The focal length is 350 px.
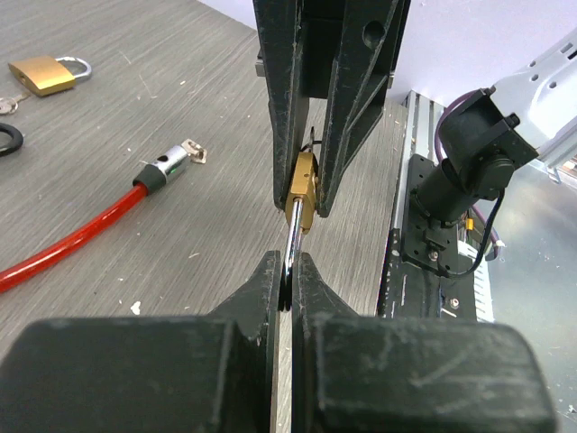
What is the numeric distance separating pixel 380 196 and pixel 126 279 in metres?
0.306

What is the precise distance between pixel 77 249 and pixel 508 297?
450mm

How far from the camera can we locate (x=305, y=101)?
0.178 metres

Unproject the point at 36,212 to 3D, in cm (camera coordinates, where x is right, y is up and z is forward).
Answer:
(-20.7, 0.5, 28.6)

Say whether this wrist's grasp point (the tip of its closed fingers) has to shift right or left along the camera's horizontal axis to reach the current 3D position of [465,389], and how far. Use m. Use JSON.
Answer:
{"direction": "right", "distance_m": 0.018}

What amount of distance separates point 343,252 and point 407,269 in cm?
7.6

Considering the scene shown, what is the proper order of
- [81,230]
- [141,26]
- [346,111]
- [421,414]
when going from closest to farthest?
1. [421,414]
2. [346,111]
3. [81,230]
4. [141,26]

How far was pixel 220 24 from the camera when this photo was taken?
580 mm

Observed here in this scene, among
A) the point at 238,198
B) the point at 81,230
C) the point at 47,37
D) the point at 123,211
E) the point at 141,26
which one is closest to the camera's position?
the point at 81,230

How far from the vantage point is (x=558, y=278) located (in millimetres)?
465

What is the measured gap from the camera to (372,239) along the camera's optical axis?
39.7cm

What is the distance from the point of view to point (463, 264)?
1.365 feet

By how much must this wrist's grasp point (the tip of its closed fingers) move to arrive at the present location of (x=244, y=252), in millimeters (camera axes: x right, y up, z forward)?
(-39, -15, 181)

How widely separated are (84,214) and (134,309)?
9.8 cm

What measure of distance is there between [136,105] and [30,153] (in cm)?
12.5

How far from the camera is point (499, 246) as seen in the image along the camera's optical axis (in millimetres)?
462

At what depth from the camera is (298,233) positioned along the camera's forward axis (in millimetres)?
149

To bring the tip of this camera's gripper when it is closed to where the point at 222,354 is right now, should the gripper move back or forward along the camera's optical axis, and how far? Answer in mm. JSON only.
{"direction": "back", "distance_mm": 112}

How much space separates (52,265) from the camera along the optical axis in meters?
0.266

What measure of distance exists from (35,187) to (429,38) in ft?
2.029

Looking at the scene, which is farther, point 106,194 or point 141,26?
point 141,26

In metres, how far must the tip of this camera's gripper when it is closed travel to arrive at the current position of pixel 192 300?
0.164

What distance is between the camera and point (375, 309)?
34.4 cm

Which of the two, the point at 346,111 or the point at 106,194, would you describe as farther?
the point at 106,194

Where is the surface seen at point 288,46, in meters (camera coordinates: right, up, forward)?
(0.000, 0.071, 0.146)

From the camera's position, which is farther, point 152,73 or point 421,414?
point 152,73

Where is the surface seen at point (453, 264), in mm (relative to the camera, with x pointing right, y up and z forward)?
(189, -53, 402)
